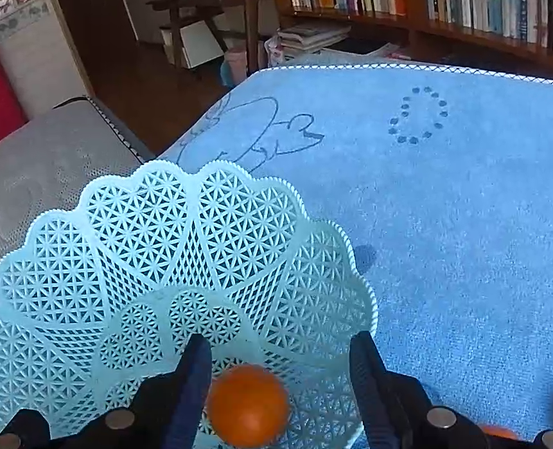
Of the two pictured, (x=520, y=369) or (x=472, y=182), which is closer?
(x=520, y=369)

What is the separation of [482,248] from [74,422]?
0.271 m

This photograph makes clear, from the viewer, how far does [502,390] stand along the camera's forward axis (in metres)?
0.163

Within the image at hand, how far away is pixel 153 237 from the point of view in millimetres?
253

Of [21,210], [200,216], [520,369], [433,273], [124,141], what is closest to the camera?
[520,369]

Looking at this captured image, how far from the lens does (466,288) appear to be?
0.690 ft

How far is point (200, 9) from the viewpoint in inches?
104.29

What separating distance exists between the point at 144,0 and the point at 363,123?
4531 millimetres

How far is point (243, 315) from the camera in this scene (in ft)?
0.766

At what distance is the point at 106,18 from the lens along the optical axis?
168.52 inches

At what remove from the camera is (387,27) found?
1.440 meters

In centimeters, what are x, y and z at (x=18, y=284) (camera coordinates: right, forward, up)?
(-16.3, 21.0, -3.6)

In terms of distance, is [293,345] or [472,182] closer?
[293,345]

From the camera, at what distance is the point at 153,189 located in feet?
0.818

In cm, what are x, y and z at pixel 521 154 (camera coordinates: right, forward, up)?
(19.7, 27.2, 5.8)

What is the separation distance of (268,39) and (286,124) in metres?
1.807

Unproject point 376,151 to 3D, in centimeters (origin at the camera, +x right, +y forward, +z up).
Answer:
(8.2, 31.5, 6.0)

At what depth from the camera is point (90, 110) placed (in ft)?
6.049

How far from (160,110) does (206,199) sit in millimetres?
2534

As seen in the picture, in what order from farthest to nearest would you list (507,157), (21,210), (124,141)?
(124,141), (21,210), (507,157)

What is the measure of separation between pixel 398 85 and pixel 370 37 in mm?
1417

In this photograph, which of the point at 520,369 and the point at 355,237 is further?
the point at 355,237

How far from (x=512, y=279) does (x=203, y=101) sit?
2.497 meters
